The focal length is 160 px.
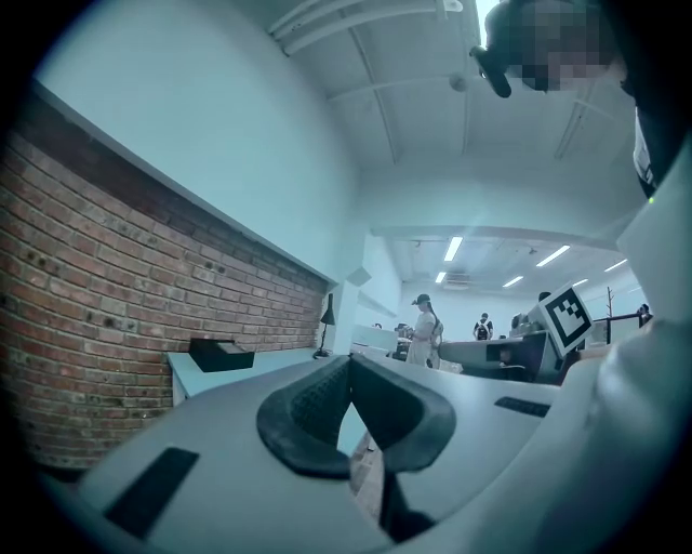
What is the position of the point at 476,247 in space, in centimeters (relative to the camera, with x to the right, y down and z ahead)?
(335.1, -73.4, 354.3)

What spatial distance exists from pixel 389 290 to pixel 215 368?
3889mm

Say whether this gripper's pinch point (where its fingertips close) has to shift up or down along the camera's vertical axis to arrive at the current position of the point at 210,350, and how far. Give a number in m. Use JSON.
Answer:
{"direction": "down", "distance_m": 0.271}

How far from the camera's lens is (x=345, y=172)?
1664mm

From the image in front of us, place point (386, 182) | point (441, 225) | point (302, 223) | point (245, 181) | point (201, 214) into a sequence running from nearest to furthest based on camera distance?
1. point (201, 214)
2. point (245, 181)
3. point (302, 223)
4. point (441, 225)
5. point (386, 182)

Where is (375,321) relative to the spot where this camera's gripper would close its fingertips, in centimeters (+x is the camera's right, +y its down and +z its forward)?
(68.1, 103.6, 361.7)

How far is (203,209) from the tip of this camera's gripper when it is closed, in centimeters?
90.0

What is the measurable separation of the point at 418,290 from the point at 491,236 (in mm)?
4296

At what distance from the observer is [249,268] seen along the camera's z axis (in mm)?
899

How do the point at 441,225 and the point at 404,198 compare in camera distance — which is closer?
the point at 441,225

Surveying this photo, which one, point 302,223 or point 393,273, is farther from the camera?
point 393,273

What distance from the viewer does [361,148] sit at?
5.973ft

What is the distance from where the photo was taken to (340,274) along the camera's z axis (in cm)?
168.4

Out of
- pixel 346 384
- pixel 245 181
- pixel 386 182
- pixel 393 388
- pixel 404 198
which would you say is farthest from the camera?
pixel 386 182

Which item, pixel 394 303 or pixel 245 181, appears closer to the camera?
pixel 245 181

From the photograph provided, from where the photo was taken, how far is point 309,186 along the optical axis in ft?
3.762

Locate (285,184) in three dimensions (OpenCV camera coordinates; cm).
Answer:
(-38.5, -58.2, 93.0)

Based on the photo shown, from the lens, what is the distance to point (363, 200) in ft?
6.458

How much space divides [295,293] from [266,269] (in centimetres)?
35.3

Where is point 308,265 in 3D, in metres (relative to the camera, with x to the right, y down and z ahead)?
(-0.287, -0.076, 1.225)

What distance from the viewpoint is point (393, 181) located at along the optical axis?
1.881m

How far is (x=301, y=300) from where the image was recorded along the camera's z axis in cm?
136.2

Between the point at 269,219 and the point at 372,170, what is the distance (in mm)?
1875

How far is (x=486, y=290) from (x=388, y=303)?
3.757m

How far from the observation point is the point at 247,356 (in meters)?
0.666

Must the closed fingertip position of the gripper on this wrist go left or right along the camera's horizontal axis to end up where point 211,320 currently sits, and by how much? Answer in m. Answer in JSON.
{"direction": "left", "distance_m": 0.702}

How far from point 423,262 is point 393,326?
2.367 metres
